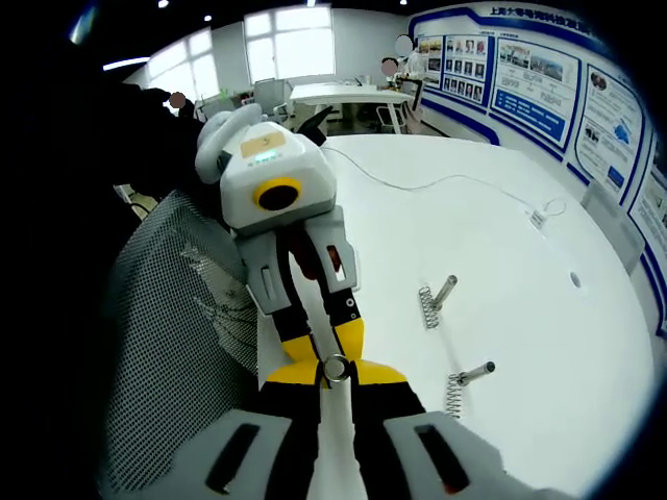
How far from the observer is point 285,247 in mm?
177

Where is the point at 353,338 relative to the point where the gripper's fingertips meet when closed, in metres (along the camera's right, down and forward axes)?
(0.007, -0.006, 0.020)

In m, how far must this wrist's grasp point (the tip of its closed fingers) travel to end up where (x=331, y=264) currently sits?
0.065

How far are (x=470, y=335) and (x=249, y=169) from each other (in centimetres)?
28.0

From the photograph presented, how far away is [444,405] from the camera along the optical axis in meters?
0.173

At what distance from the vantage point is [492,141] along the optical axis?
1.957 metres

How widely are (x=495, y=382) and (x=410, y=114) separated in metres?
2.630

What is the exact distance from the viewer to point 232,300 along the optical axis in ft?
0.855

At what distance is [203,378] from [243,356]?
0.210 ft

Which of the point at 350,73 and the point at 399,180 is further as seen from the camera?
the point at 350,73

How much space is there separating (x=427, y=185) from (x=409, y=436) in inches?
18.99

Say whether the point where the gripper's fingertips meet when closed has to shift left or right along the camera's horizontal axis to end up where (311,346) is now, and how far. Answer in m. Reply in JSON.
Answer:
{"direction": "left", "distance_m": 0.022}

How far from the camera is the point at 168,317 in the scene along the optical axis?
17.0 cm

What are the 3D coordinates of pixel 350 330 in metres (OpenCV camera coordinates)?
(0.009, 0.051, 0.147)

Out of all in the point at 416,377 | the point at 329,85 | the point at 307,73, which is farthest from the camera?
the point at 307,73

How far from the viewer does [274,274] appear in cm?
15.1

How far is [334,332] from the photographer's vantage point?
15.0cm

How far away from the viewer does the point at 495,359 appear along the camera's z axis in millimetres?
197

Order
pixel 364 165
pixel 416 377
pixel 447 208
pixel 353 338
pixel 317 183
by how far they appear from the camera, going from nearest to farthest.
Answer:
pixel 317 183 → pixel 353 338 → pixel 416 377 → pixel 447 208 → pixel 364 165

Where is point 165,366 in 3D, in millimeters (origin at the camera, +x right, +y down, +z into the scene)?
(-169, 107, 146)

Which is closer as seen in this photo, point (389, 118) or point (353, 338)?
point (353, 338)

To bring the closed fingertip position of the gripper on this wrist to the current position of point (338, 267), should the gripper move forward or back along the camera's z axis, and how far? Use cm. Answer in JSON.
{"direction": "forward", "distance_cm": 3.1}

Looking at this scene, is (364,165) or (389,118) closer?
(364,165)

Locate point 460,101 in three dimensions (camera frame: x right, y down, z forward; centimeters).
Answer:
(179.3, -228.3, 224.4)

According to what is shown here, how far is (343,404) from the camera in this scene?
0.186 meters

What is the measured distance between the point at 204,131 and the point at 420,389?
28.9 centimetres

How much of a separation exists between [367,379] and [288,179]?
0.103 meters
